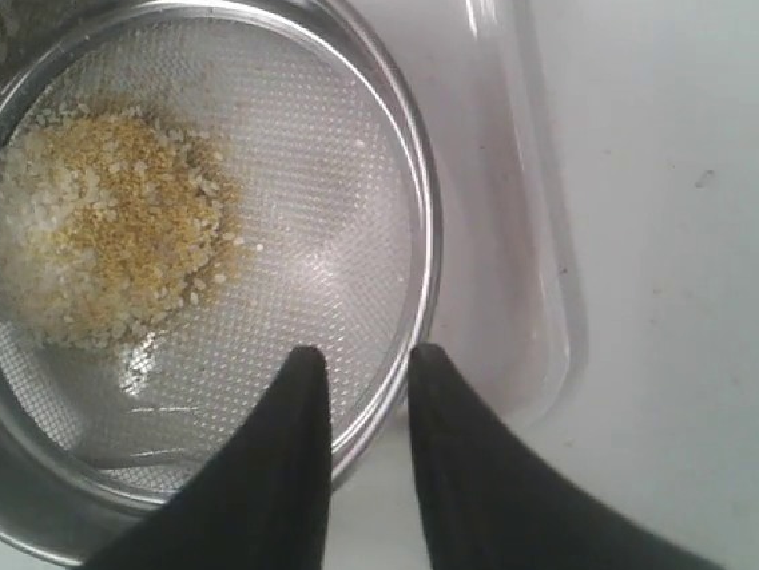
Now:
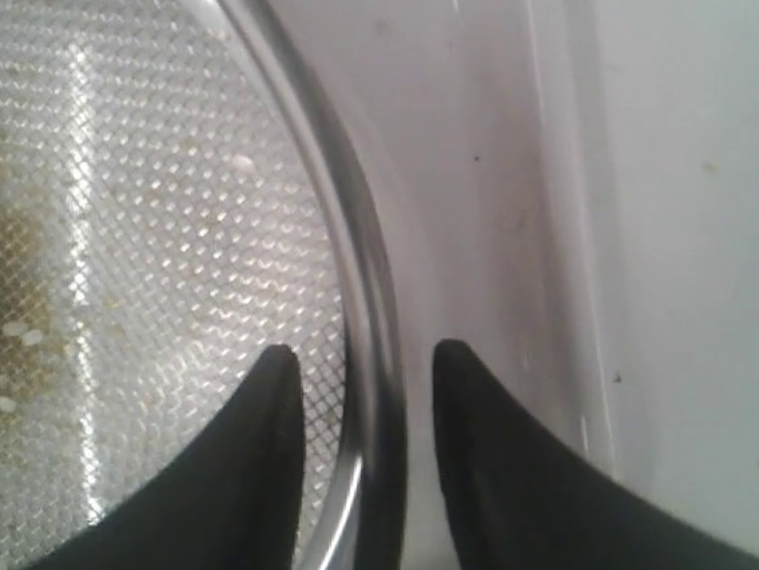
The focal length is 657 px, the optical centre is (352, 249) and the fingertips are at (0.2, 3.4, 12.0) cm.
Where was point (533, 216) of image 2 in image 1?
[512, 174]
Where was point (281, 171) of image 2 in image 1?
[382, 150]
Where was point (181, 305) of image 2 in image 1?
[317, 225]
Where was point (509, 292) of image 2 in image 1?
[500, 214]
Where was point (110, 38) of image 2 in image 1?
[293, 85]
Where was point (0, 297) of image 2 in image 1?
[221, 219]
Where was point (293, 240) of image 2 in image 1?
[386, 185]
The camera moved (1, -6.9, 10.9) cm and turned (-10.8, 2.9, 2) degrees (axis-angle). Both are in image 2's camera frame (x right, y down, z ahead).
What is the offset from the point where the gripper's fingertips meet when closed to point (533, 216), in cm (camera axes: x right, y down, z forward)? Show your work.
Match in image 1: (512, 174)
Lens distortion: small
Without the rotation = (512, 174) rotated by (10.8, -2.9, -2) degrees = (478, 41)
Shift in y = 41 - 216 = -175 px
Pixels from centre = 41 - 249 = -208 px
Depth = (focal length * move down - pixels from centre * move ahead) / shift = (657 * (-6.9) - (-208) * 10.9) / (-175) = (-4533.3 - (-2267.2)) / (-175) = -2266.1 / (-175) = 12.9 cm
Right of the camera = (x - centre x) * depth / focal length = (533 - 352) * 12.9 / 657 = 3.6 cm
Down from the camera = (y - centre y) * depth / focal length = (216 - 249) * 12.9 / 657 = -0.6 cm
From the fingertips = (right, down, depth) - fingertips = (3.6, -0.6, 12.9) - (0.2, 3.4, 12.0) = (3.4, -4.0, 0.9) cm
Is that point where the fingertips would close? no
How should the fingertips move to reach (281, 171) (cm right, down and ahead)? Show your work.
Match in image 1: (382, 150)
Lens distortion: small
Without the rotation = (382, 150) rotated by (10.8, -2.9, -2) degrees = (343, 18)
Shift in y = 18 - 171 = -153 px
Pixels from centre = 18 - 249 = -231 px
Depth = (focal length * move down - pixels from centre * move ahead) / shift = (657 * (-6.9) - (-231) * 10.9) / (-153) = (-4533.3 - (-2517.9)) / (-153) = -2015.4 / (-153) = 13.2 cm
Right of the camera = (x - centre x) * depth / focal length = (281 - 352) * 13.2 / 657 = -1.4 cm
Down from the camera = (y - centre y) * depth / focal length = (171 - 249) * 13.2 / 657 = -1.6 cm
From the fingertips = (right, down, depth) - fingertips = (-1.4, -1.6, 13.2) - (0.2, 3.4, 12.0) = (-1.6, -5.0, 1.2) cm
Is that point where the fingertips would close? no
